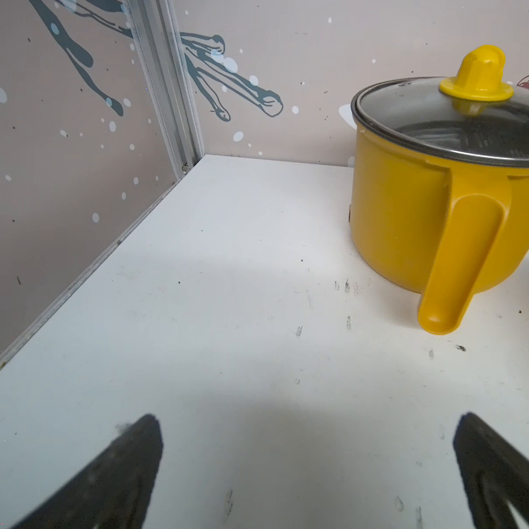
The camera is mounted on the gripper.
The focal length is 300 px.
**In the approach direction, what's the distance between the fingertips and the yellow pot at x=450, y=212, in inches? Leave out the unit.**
3.4

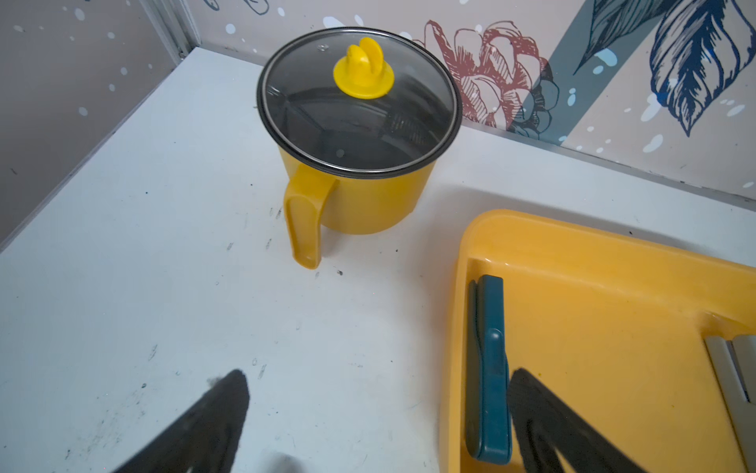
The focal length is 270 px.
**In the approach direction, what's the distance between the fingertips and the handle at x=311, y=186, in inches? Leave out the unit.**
4.7

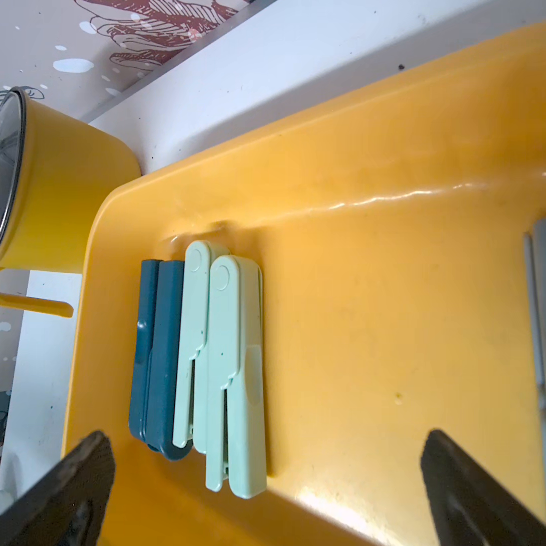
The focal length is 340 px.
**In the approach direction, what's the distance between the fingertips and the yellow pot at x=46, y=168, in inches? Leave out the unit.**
9.3

